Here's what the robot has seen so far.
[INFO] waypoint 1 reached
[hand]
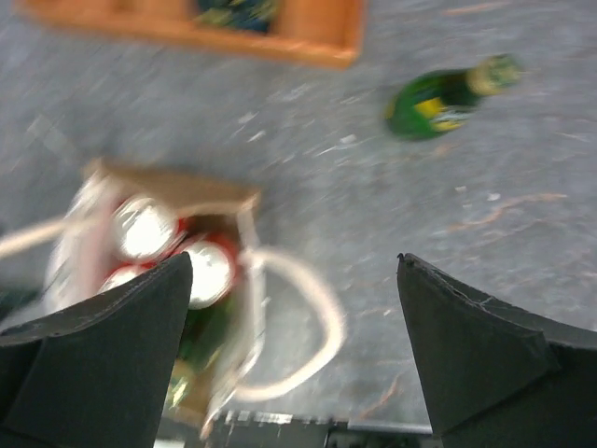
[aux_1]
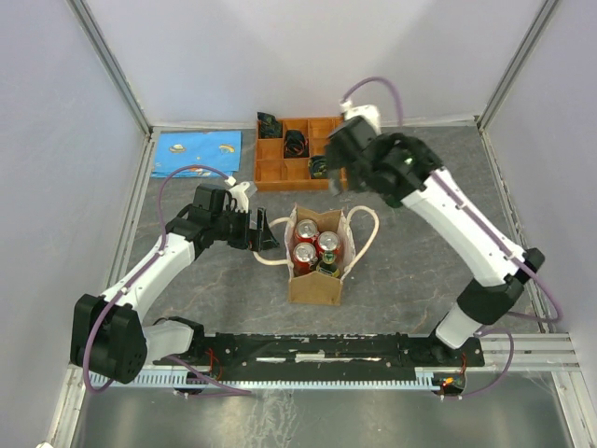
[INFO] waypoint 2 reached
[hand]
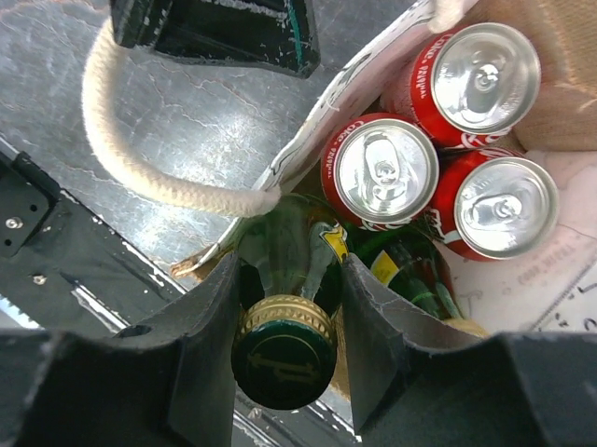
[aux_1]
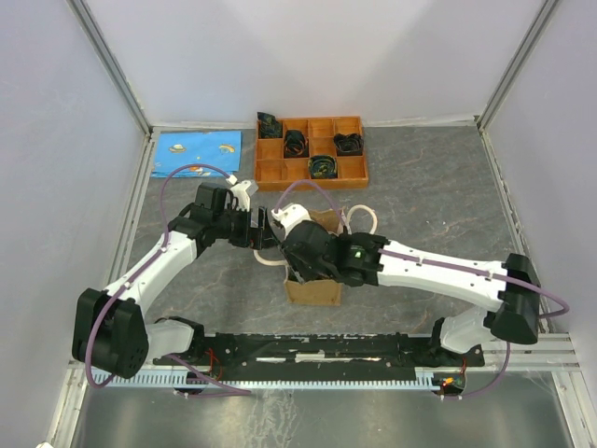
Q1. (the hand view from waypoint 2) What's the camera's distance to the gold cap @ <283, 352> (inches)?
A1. 4.1

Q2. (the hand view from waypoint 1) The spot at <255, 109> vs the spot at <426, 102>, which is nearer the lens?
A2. spot at <426, 102>

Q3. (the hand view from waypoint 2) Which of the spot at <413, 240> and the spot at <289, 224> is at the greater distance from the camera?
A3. spot at <413, 240>

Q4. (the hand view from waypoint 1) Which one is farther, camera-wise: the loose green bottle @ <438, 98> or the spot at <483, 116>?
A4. spot at <483, 116>

